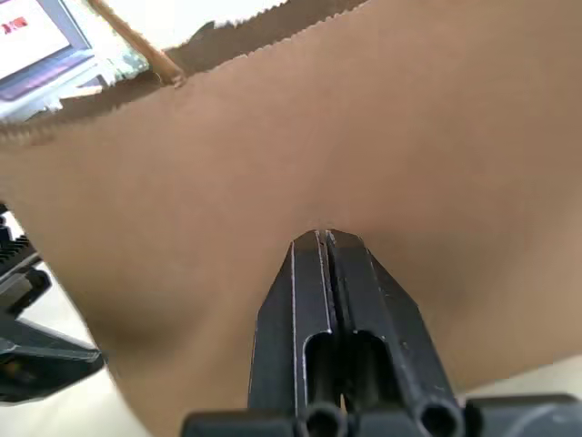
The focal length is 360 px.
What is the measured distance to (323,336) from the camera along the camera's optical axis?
62 mm

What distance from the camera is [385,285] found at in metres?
0.070

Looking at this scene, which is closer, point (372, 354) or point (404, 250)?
point (372, 354)

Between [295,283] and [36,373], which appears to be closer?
[295,283]

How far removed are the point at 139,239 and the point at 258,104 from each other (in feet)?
0.169

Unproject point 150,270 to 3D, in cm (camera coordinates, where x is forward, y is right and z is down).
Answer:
(10.7, -4.1, 1.6)

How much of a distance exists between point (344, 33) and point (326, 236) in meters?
0.050

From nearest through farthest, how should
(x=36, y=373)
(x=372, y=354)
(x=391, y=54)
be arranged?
(x=372, y=354), (x=391, y=54), (x=36, y=373)

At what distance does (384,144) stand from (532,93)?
3.7cm

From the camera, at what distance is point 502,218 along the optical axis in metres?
0.094

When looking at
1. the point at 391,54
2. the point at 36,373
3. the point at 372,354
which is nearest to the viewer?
the point at 372,354

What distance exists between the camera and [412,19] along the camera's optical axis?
8.3 centimetres

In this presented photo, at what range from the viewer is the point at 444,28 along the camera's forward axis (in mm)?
83

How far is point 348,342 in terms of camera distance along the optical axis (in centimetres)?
6.3

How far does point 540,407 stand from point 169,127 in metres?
0.094

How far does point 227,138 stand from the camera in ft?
0.301

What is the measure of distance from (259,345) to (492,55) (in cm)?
8.4

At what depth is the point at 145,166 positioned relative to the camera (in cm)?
9.6

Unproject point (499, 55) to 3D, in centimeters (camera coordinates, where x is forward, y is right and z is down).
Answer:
(8.4, 5.1, -3.9)

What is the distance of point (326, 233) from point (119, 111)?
0.203ft

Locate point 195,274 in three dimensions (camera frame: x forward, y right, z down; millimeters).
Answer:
(108, -27, 17)

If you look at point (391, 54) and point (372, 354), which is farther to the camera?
point (391, 54)

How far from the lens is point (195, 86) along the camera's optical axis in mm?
92
